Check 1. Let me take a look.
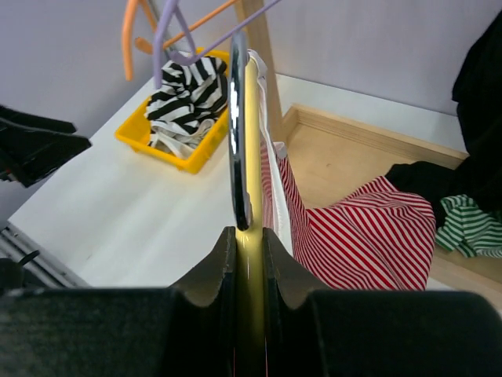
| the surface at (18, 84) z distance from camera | 702 mm |
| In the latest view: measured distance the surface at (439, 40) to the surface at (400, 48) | 70 mm |
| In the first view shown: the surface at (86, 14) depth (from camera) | 767 mm |
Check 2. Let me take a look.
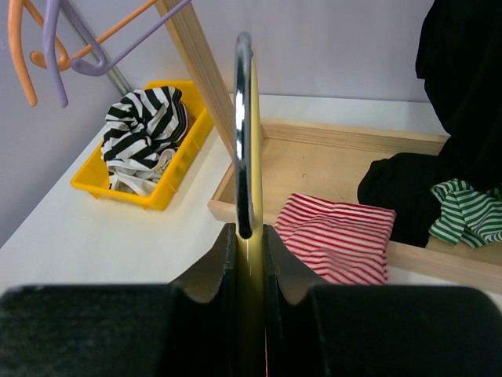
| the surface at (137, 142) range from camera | 643 mm |
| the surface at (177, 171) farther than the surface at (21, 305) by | 628 mm |
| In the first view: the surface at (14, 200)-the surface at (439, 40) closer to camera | the surface at (439, 40) |
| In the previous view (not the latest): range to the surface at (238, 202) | 119 mm |
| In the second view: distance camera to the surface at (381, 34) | 563 mm |
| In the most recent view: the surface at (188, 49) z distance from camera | 394 mm |
